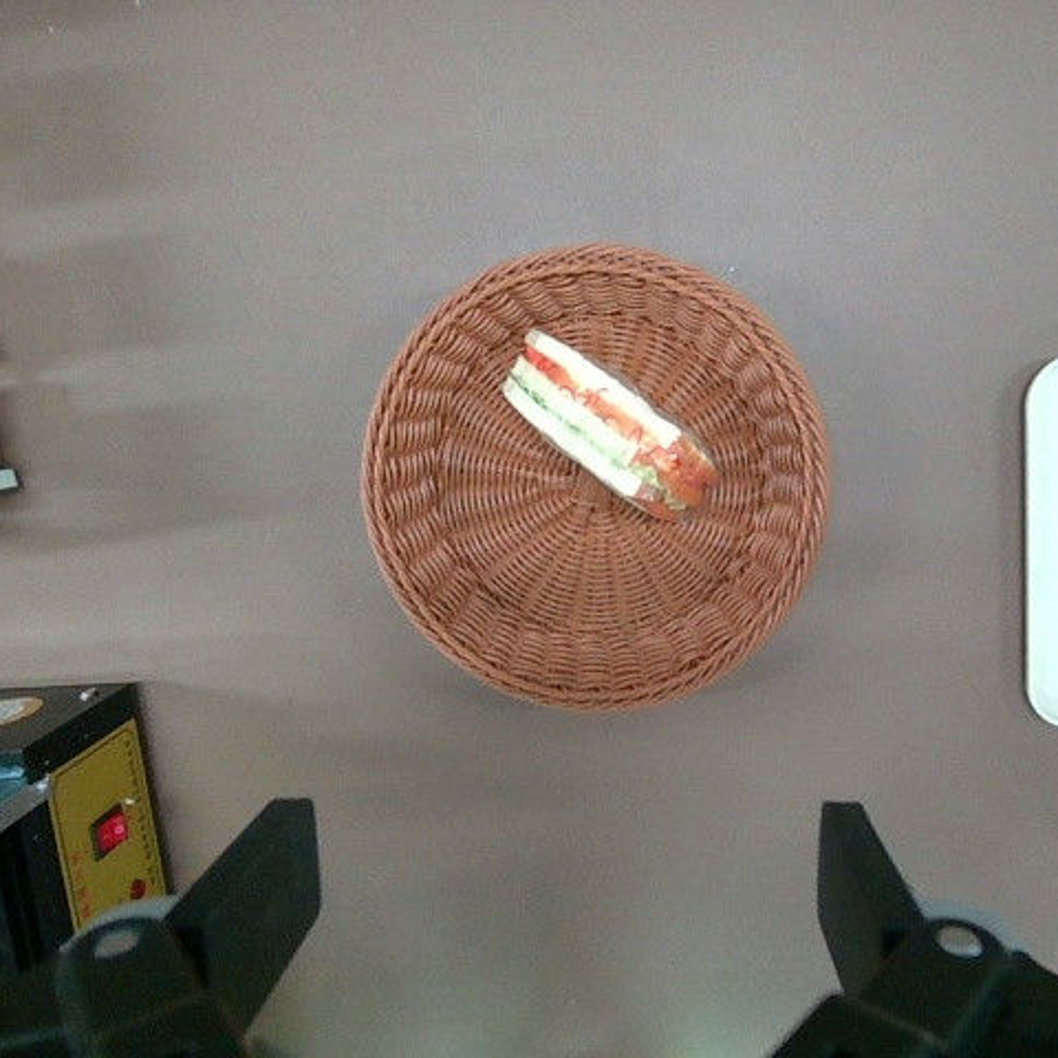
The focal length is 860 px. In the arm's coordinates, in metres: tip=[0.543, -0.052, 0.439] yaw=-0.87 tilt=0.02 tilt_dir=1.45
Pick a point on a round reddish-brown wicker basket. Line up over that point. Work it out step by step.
Round reddish-brown wicker basket: at (576, 600)
Going straight down, the gripper lands at: (624, 522)
Offset right in the image ≈ -0.034 m
Offset up in the image ≈ -0.055 m
Image right, in the arm's axes = (cos(yaw), sin(yaw)) = (cos(-0.87), sin(-0.87)) = (0.645, -0.764)
Image up, in the arm's axes = (-sin(yaw), cos(yaw)) = (0.764, 0.645)
Move = offset right · image right + offset up · image up = -0.034 · (0.645, -0.764) + (-0.055) · (0.764, 0.645) = (-0.064, -0.009) m
Goal = tip + move = (0.543, -0.052) + (-0.064, -0.009) = (0.479, -0.061) m
Length of the move = √((-0.064)² + (-0.009)²) = 0.065 m
Lined up to begin with (within 0.02 m)? 0.065 ≥ 0.02, so no
